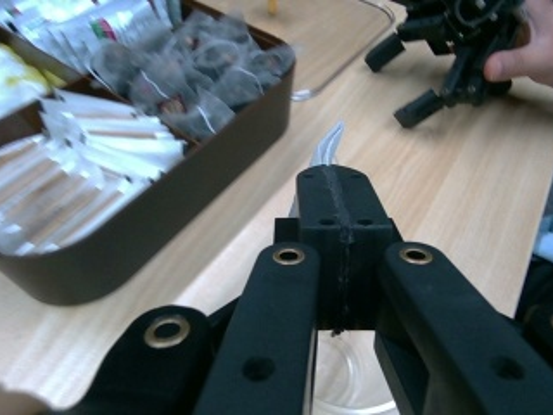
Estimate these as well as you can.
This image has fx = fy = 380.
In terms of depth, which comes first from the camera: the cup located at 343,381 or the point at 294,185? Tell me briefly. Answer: I'd say the cup located at 343,381.
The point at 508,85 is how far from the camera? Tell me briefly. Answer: 37.9 centimeters or so.
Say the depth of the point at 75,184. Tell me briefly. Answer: Estimated at 22.8 centimeters.
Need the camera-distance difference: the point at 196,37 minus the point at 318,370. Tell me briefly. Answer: The point at 196,37 is farther by 9.9 centimeters.
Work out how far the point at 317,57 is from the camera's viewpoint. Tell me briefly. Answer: Roughly 41.2 centimeters from the viewpoint.
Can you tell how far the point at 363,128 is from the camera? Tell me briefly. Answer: About 34.9 centimeters.
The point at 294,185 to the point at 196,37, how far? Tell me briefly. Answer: Best guess: 14.9 centimeters.
